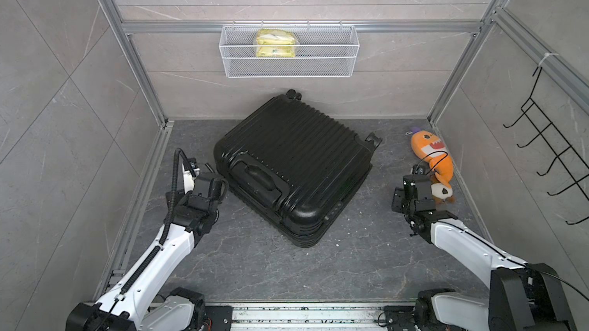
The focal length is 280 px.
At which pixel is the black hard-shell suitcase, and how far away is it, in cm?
(290, 163), 80.8 cm
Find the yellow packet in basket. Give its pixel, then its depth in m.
(270, 42), 0.895 m
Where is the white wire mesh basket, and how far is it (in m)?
(262, 51), 0.881 m
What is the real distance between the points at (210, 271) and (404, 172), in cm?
75.7
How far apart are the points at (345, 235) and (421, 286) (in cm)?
24.7
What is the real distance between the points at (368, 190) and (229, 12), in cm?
76.5
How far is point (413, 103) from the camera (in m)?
1.207
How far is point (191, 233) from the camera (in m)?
0.554
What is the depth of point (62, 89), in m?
0.721
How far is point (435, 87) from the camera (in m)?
1.139
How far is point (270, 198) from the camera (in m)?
0.758
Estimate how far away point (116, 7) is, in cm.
89.2
